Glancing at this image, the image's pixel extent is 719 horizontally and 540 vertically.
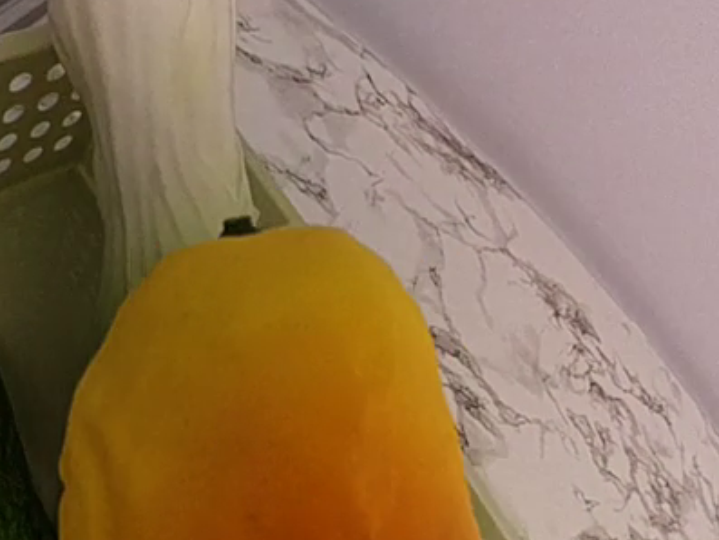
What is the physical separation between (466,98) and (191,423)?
1.481ft

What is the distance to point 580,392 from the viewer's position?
0.441 metres

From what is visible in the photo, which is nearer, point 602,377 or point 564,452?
point 564,452

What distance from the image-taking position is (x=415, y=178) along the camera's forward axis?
1.341 feet

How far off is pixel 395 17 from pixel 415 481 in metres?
0.434

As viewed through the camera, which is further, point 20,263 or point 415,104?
point 415,104

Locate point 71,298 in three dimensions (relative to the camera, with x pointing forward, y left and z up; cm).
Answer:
(22.4, 11.4, -1.0)

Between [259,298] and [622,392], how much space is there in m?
0.485

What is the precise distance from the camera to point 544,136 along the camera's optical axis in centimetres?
48.4

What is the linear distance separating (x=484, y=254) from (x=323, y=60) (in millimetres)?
173

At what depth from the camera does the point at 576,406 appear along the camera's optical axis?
1.404 ft

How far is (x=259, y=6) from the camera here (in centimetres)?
38.5

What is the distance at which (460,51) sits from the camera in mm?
453

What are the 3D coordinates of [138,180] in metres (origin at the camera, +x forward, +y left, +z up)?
(0.156, 0.059, 0.025)

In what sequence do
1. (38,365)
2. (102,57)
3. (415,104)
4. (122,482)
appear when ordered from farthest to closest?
(415,104) → (38,365) → (102,57) → (122,482)

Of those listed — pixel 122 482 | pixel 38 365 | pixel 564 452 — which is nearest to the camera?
pixel 122 482

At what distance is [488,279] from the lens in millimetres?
415

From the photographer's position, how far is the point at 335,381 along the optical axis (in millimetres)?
73

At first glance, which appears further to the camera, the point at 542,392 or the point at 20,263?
the point at 542,392

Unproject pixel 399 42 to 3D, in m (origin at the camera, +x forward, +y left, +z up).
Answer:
(0.457, -0.034, 0.178)

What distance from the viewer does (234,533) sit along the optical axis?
0.206ft

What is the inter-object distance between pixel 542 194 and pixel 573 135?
0.206 ft

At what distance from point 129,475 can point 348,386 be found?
2.9 centimetres
